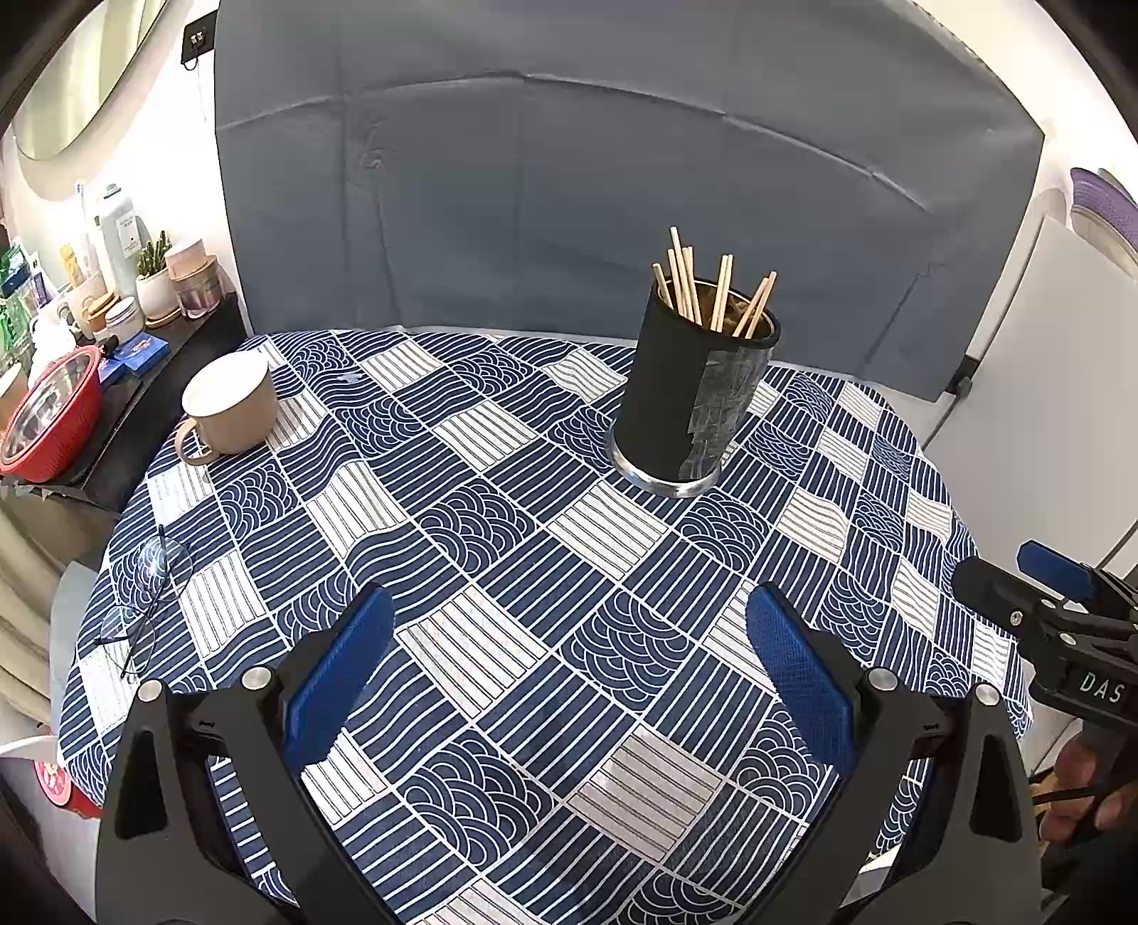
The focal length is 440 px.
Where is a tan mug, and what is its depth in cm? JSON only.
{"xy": [231, 399], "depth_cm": 30.6}
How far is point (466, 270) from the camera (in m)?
0.47
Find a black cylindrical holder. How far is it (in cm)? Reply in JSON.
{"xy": [693, 380], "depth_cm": 30.4}
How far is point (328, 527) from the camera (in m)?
0.31
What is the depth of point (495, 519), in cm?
34.5
